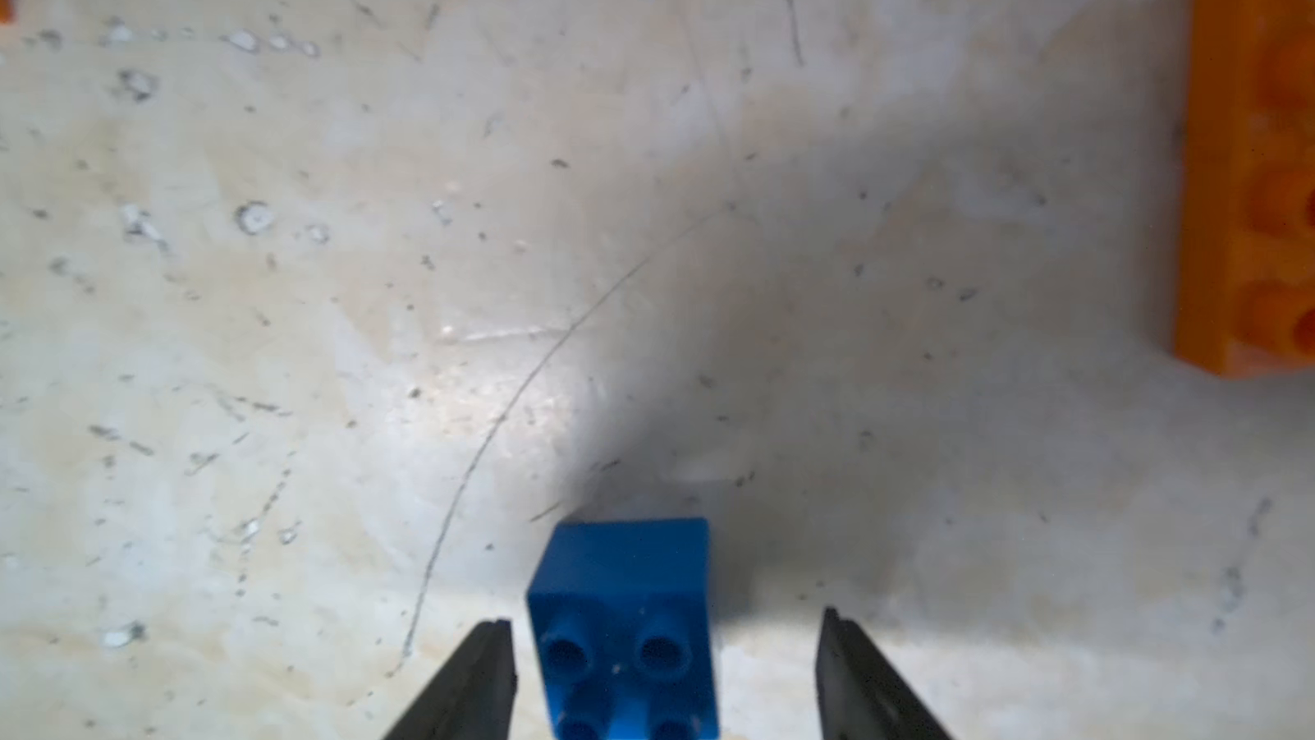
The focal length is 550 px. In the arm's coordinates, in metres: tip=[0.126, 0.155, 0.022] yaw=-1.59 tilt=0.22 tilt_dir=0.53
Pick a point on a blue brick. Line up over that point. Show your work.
Blue brick: pixel (625, 637)
Spot straight below the gripper: (649, 653)
Error right in the image: about -0.003 m
Error up in the image: about 0.009 m
Image right, in the arm's axes = (cos(yaw), sin(yaw)) = (cos(-1.59), sin(-1.59)) = (-0.019, -1.000)
Image up, in the arm's axes = (-sin(yaw), cos(yaw)) = (1.000, -0.019)
Move = error right * image right + error up * image up = -0.003 * (-0.019, -1.000) + 0.009 * (1.000, -0.019) = (0.009, 0.003) m
Goal = tip + move = (0.126, 0.155) + (0.009, 0.003) = (0.135, 0.158) m
Distance to move = sqrt(0.009^2 + 0.003^2) = 0.009 m
Lined up already (within 0.02 m)? 0.009 < 0.02, so yes
